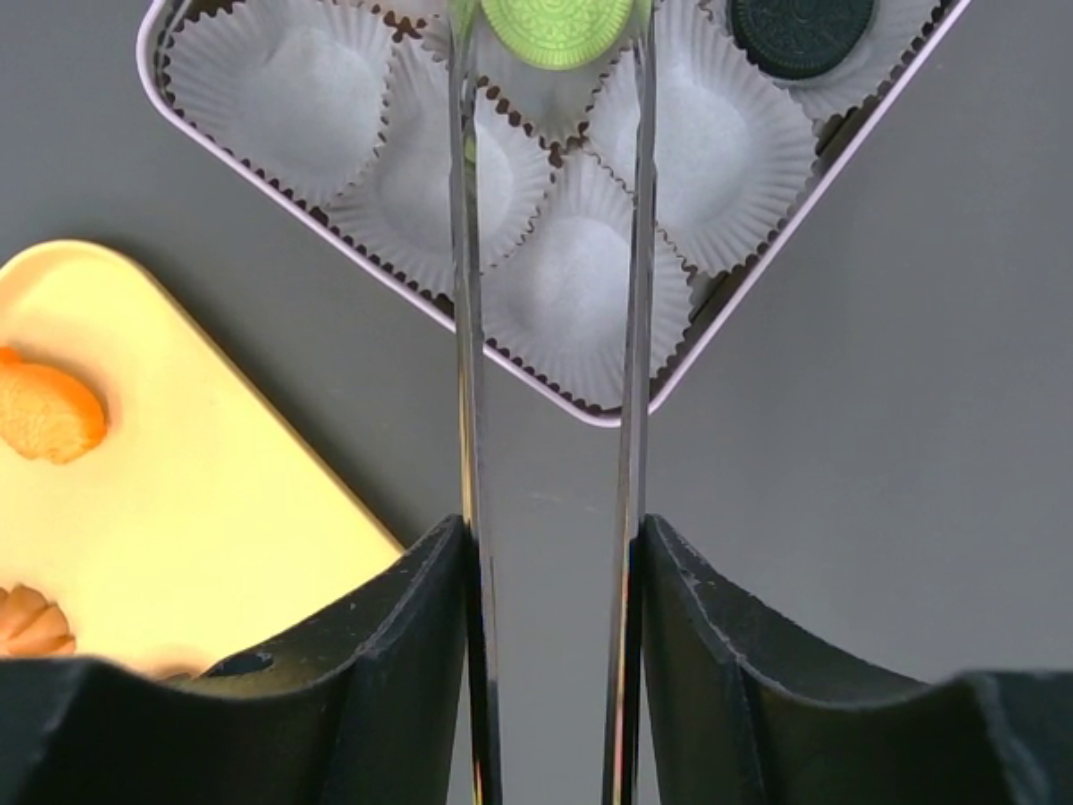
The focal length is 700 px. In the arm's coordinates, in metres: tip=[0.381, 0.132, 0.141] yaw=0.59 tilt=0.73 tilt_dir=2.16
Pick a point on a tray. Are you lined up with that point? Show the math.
Tray: at (201, 532)
Where the gripper would land if lowered vertically: (558, 444)
Offset right in the picture ≈ -0.141 m
Offset up in the picture ≈ -0.037 m
Picture right, in the arm's axes = (cos(yaw), sin(yaw)) = (cos(0.59), sin(0.59)) = (0.831, 0.556)
Picture up, in the arm's axes = (-sin(yaw), cos(yaw)) = (-0.556, 0.831)
Move = offset right × picture right + offset up × picture up = -0.141 × (0.831, 0.556) + (-0.037) × (-0.556, 0.831) = (-0.097, -0.109) m
Goal = tip + move = (0.381, 0.132) + (-0.097, -0.109) = (0.284, 0.023) m
Length of the move = √((-0.097)² + (-0.109)²) = 0.146 m
Lined up (within 0.02 m)? 0.146 ≥ 0.02, so no
